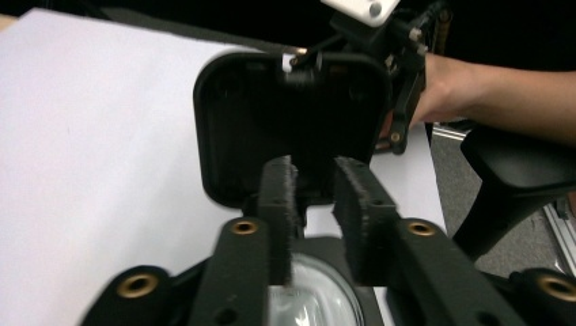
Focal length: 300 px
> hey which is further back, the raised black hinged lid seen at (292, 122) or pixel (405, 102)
pixel (405, 102)
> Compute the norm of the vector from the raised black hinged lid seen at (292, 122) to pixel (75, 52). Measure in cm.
35
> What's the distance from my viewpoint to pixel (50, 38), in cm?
34
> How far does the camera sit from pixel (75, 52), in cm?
34
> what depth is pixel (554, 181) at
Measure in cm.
28
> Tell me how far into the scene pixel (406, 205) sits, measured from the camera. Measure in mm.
261
